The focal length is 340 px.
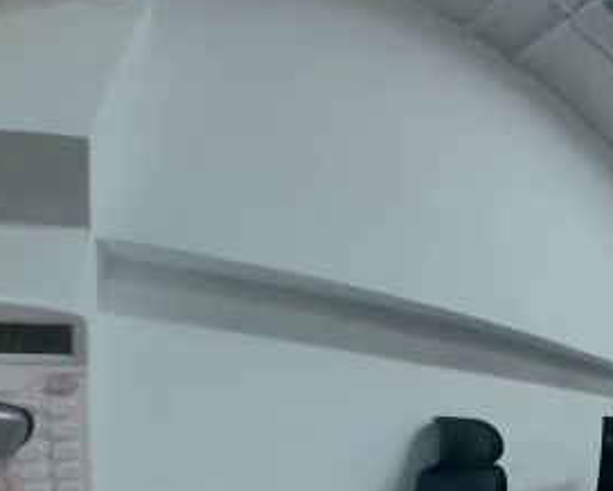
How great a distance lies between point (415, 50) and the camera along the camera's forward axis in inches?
60.71

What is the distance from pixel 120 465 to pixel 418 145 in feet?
4.670

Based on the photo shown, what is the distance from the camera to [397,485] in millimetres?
956

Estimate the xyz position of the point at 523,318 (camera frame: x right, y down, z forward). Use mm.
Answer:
(853, 239, 1223)

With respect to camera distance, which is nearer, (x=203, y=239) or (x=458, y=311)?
(x=203, y=239)

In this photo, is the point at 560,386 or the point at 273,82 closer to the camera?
the point at 273,82

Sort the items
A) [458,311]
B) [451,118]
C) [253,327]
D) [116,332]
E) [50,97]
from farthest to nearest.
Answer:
[451,118]
[458,311]
[253,327]
[116,332]
[50,97]

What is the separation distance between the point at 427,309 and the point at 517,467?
0.935 meters

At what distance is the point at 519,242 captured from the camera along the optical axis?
1358 millimetres

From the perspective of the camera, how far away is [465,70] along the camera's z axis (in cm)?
167.2

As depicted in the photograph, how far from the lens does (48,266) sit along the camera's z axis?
0.630 metres

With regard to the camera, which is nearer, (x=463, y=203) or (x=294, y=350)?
(x=294, y=350)

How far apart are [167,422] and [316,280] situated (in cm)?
56.7

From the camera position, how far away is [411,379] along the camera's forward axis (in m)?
1.119

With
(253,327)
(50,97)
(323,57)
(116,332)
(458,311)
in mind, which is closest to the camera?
(50,97)

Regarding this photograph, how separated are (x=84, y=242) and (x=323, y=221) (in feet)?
2.034

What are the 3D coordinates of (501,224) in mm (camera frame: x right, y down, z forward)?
(779, -114, 1338)

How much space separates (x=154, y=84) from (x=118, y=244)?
50.1 cm

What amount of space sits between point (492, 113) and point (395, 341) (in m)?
1.246

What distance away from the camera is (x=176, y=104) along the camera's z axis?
0.939 meters

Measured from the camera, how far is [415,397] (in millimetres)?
1103

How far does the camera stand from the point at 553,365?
150.8 centimetres

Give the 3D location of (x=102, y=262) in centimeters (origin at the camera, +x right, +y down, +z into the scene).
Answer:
(-53.8, 2.2, 81.4)
